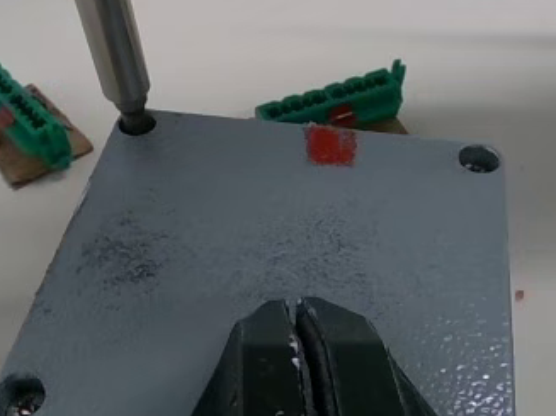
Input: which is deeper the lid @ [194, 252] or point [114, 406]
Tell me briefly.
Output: Given the lid @ [194, 252] and point [114, 406], the farther one from the lens is the lid @ [194, 252].
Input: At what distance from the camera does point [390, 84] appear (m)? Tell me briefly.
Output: From where the picture was taken, point [390, 84] is about 0.198 metres away.
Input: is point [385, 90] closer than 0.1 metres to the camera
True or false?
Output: false
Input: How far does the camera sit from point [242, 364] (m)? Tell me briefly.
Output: Relative to the camera, point [242, 364] sits at a depth of 0.085 metres.
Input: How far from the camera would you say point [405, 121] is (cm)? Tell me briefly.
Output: Point [405, 121] is at a depth of 21.2 centimetres.
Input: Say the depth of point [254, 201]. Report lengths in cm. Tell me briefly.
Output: Relative to the camera, point [254, 201] sits at a depth of 11.8 centimetres.
